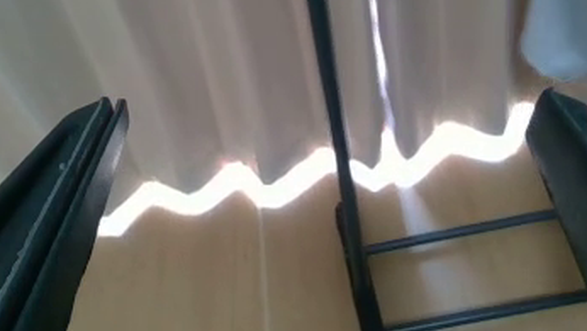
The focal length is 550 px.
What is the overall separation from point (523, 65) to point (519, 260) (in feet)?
1.082

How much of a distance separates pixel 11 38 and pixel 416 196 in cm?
73.8

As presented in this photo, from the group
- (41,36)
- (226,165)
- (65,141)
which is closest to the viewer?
(65,141)

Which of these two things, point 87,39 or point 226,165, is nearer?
point 87,39

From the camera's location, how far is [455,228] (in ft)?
3.189

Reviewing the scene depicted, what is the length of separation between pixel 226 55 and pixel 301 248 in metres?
0.373

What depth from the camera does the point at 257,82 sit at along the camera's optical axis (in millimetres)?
930

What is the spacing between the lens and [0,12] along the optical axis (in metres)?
0.811

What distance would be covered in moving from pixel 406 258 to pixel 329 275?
0.439 ft

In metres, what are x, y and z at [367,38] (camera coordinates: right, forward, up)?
(0.117, 0.880, 0.204)

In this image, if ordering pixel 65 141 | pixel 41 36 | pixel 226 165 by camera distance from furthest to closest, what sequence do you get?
pixel 226 165, pixel 41 36, pixel 65 141

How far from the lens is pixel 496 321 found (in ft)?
2.837

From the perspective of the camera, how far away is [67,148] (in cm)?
13.9

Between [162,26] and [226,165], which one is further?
[226,165]

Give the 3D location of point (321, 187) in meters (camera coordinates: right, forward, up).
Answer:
(0.054, 1.102, -0.042)

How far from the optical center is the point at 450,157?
1.080 meters

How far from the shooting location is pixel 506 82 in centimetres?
97.0

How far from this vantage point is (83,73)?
926 mm

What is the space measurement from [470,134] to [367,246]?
0.305 meters

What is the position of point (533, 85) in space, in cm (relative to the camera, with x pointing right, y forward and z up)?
(42.7, 98.7, 14.3)

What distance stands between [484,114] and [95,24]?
69.8 cm

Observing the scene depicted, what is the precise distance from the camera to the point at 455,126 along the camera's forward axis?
1064 millimetres

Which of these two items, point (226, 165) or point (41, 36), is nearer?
point (41, 36)
